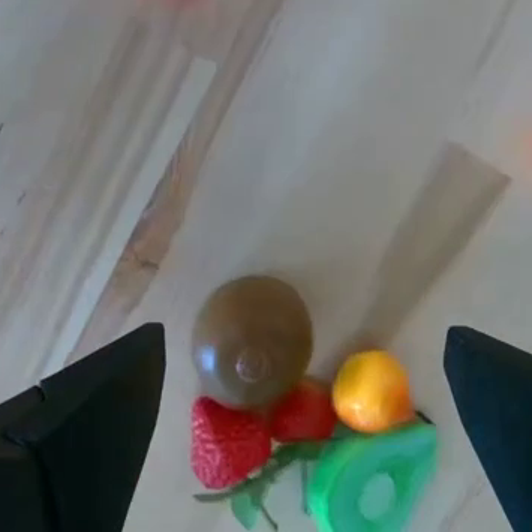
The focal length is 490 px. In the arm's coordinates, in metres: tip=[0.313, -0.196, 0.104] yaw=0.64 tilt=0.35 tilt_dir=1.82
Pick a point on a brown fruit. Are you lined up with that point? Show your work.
Brown fruit: at (254, 324)
Spot straight below the gripper: (262, 312)
Offset right in the picture: about -0.003 m
Offset up in the picture: about -0.004 m
Picture right, in the arm's axes = (cos(yaw), sin(yaw)) = (cos(0.64), sin(0.64)) = (0.802, 0.597)
Picture up, in the arm's axes = (-sin(yaw), cos(yaw)) = (-0.597, 0.802)
Move = offset right * picture right + offset up * picture up = -0.003 * (0.802, 0.597) + (-0.004) * (-0.597, 0.802) = (0.000, -0.005) m
Target = tip + move = (0.313, -0.196) + (0.000, -0.005) = (0.313, -0.201) m
Length of the move = sqrt(0.000^2 + (-0.005)^2) = 0.005 m
Lined up (within 0.02 m)? 0.005 < 0.02, so yes
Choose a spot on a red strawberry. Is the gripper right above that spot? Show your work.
Red strawberry: at (231, 435)
Spot straight below the gripper: (262, 312)
Offset right in the picture: about -0.011 m
Offset up in the picture: about -0.047 m
Picture right, in the arm's axes = (cos(yaw), sin(yaw)) = (cos(0.64), sin(0.64)) = (0.802, 0.597)
Picture up, in the arm's axes = (-sin(yaw), cos(yaw)) = (-0.597, 0.802)
Move = offset right * picture right + offset up * picture up = -0.011 * (0.802, 0.597) + (-0.047) * (-0.597, 0.802) = (0.019, -0.044) m
Target = tip + move = (0.313, -0.196) + (0.019, -0.044) = (0.332, -0.240) m
Length of the move = sqrt(0.019^2 + (-0.044)^2) = 0.048 m
Lined up (within 0.02 m)? 0.048 >= 0.02, so no
